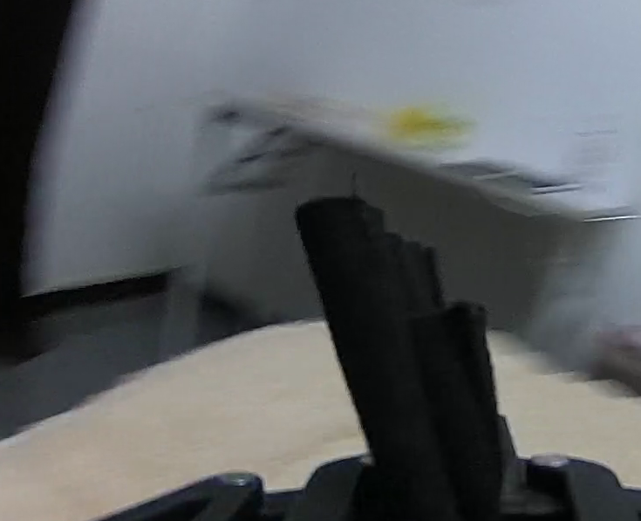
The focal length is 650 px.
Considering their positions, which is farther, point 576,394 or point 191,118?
point 191,118

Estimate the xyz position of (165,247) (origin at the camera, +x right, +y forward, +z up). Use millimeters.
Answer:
(-523, 2140, 45)

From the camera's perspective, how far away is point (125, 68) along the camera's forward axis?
69.58 inches

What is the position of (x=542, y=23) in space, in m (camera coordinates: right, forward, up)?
(0.521, 1.457, 0.591)

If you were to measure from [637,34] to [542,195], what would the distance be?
2.002ft

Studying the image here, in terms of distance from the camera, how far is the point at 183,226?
216.0 cm

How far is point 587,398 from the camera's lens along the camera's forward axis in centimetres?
75.0

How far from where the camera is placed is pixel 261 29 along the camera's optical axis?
195.3cm

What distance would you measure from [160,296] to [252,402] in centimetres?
166.1

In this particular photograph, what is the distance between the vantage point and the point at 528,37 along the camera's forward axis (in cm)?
148.0

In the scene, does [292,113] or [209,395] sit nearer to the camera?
[209,395]

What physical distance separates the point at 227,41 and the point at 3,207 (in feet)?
3.048

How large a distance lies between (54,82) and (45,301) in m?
0.668

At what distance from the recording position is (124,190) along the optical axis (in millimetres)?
1928

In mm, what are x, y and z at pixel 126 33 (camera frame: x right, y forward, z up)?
(-573, 1721, 632)

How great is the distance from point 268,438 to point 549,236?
0.857 meters

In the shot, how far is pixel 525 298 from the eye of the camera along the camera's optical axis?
1.490 metres

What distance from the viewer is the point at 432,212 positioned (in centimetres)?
162.0

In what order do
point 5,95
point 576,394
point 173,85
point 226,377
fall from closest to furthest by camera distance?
point 226,377
point 576,394
point 5,95
point 173,85

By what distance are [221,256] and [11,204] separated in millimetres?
746

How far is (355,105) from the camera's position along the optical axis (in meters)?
1.762

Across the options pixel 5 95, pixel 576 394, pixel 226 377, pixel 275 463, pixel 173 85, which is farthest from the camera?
pixel 173 85

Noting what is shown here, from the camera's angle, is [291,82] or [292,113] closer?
[292,113]
